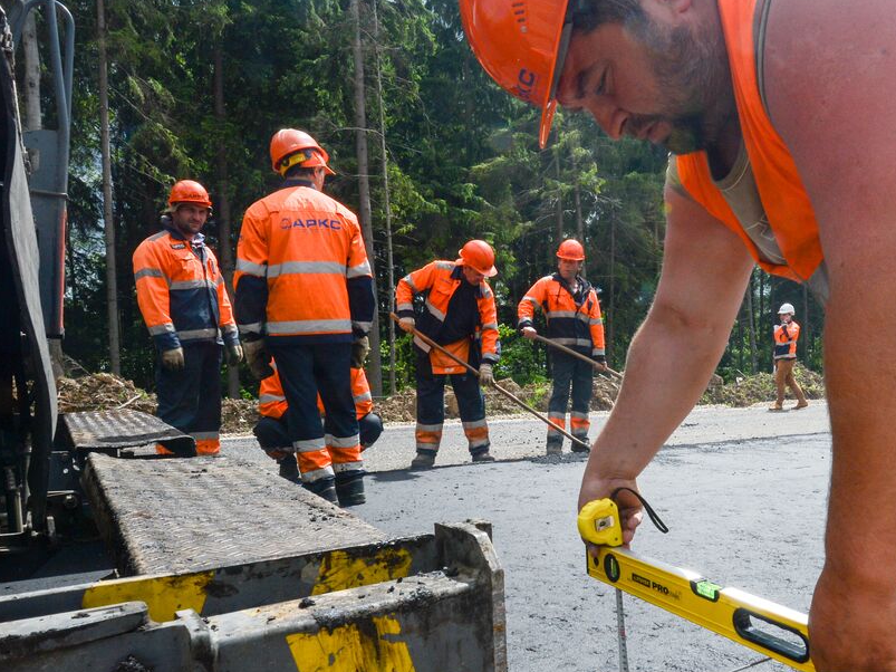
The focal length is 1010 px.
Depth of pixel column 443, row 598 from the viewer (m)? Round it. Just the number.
1.58
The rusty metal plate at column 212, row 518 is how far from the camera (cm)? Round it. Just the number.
205
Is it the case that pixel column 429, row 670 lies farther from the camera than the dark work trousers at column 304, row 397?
No
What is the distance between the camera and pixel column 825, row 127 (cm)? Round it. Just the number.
136
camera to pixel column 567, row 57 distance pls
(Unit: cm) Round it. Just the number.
169
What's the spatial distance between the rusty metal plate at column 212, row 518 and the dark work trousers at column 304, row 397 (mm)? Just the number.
2630
